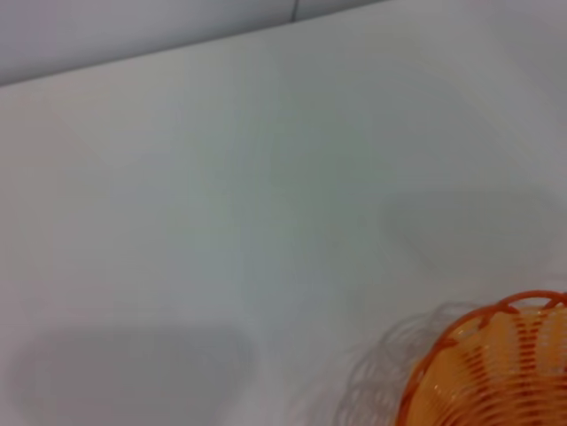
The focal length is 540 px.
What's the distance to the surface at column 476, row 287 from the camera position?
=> approximately 287mm
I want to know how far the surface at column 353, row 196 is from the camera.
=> approximately 304mm
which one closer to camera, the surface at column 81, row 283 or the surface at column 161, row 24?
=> the surface at column 81, row 283
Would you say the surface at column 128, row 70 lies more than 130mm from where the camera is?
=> yes
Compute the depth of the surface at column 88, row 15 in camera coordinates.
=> approximately 313mm
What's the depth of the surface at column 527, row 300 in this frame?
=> approximately 288mm
